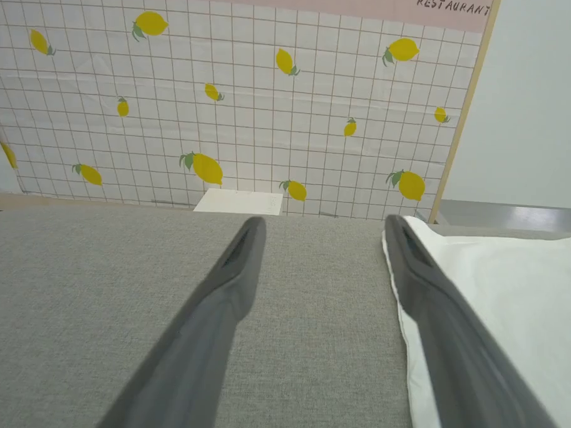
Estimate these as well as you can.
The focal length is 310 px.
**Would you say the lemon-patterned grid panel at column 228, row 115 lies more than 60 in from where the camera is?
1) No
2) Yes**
1

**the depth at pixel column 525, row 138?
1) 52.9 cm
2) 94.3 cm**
2

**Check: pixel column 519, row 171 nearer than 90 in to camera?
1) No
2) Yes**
2

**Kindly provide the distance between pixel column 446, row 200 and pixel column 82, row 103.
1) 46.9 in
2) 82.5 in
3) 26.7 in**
1

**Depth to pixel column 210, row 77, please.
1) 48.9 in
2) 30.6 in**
2

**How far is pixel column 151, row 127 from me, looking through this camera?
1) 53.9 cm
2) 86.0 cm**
2

